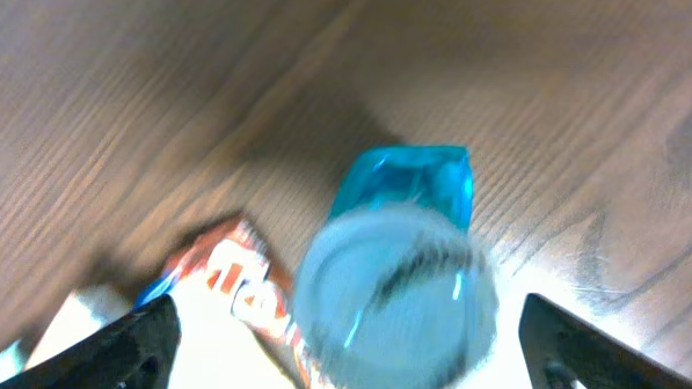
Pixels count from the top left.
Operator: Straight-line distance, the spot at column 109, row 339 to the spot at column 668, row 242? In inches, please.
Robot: 10.3 inches
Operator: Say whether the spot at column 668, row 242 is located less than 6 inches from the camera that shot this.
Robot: no
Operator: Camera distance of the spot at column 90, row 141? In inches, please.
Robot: 9.9 inches
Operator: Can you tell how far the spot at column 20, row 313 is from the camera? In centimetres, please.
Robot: 25.7 centimetres
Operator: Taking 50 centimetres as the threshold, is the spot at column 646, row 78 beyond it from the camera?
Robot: no
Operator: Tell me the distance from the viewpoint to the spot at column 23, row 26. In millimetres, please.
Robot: 258 millimetres
